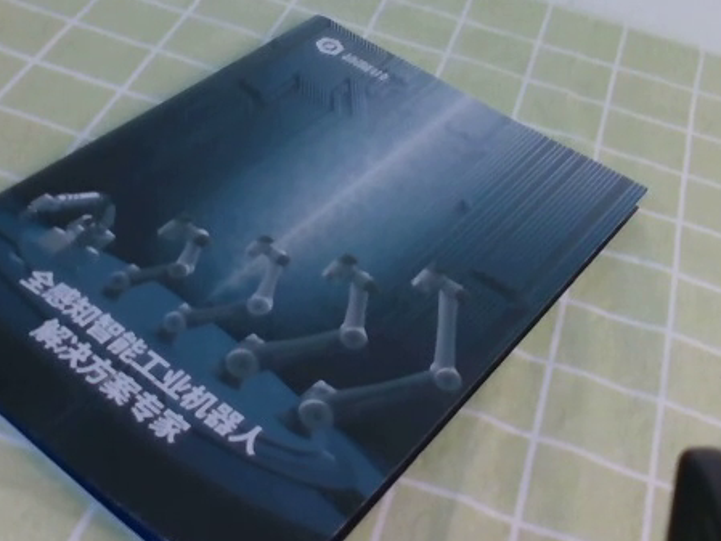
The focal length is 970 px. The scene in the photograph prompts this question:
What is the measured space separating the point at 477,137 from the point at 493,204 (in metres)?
0.050

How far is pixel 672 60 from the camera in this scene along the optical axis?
59.0cm

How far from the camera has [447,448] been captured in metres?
0.378

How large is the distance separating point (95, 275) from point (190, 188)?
6.6 centimetres

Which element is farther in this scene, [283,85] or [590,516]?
[283,85]

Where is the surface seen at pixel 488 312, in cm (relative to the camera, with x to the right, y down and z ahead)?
(5.6, 1.8, 42.6)

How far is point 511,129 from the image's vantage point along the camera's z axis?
20.33 inches

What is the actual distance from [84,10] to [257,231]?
183 mm

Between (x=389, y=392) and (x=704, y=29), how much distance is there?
13.69 inches

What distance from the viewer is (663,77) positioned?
57.6cm

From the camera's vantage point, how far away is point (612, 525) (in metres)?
0.369

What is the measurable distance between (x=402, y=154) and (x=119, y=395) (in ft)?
0.641

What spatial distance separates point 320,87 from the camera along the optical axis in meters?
0.511

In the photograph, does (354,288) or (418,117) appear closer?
(354,288)

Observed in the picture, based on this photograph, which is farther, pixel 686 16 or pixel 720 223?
pixel 686 16

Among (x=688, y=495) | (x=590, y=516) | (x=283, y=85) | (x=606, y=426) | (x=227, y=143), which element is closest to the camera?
(x=688, y=495)

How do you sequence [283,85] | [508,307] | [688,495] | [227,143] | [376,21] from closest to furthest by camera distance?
[688,495]
[508,307]
[227,143]
[283,85]
[376,21]

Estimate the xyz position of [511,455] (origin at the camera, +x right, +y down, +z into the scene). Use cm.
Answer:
(5.9, 7.2, 38.1)

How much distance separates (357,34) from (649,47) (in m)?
0.182

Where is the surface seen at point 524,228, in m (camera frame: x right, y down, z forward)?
(0.078, -0.020, 0.466)

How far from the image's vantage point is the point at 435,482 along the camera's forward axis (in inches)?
14.47

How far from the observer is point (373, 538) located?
1.143ft

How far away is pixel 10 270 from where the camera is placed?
1.292 ft
